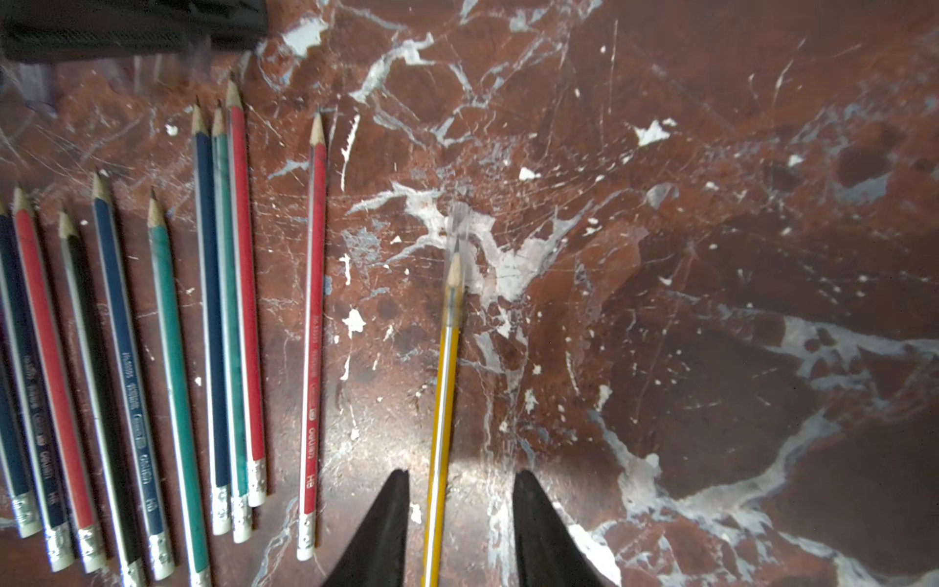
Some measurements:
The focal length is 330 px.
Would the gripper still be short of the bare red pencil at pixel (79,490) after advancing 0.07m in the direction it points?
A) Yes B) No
B
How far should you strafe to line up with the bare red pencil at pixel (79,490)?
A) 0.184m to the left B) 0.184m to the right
A
